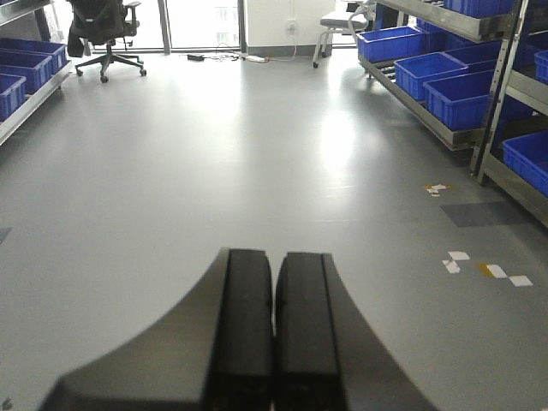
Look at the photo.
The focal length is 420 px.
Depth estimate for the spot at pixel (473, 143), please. about 2.11 m
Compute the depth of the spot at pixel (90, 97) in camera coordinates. about 3.28 m
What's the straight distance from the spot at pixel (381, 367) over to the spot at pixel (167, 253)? about 1.62 m
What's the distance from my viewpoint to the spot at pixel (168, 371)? about 0.07 m
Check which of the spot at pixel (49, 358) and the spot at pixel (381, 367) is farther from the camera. the spot at pixel (49, 358)
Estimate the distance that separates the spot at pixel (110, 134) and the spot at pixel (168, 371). about 2.77 m
